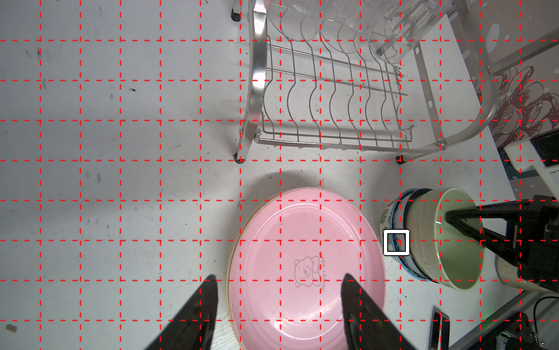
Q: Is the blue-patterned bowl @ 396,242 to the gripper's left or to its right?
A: Relative to my fingers, the blue-patterned bowl @ 396,242 is on my right.
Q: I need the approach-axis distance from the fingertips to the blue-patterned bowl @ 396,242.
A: Moving straight along its axis, the tool tip reaches the level of the blue-patterned bowl @ 396,242 after 5.2 inches.
